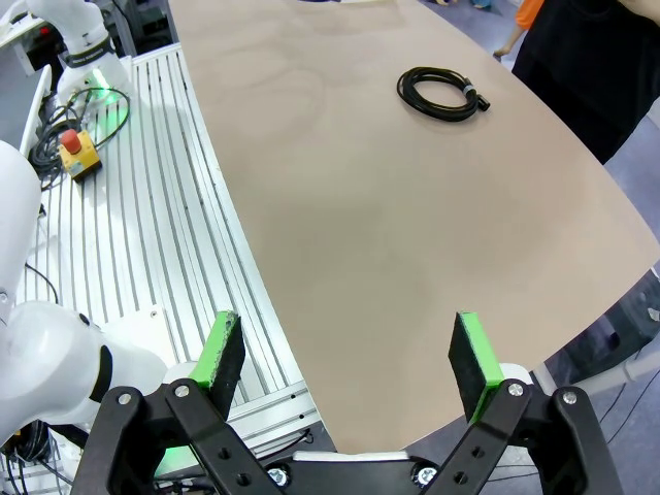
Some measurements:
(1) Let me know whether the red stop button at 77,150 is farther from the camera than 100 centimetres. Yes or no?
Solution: No
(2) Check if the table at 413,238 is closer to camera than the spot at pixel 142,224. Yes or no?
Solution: Yes
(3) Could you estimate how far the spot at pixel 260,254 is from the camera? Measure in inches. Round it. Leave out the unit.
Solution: 16
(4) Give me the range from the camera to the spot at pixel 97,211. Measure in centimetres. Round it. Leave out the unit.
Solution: 62
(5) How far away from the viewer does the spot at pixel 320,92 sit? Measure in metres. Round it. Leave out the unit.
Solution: 0.56
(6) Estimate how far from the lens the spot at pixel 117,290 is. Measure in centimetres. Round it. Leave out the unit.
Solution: 54
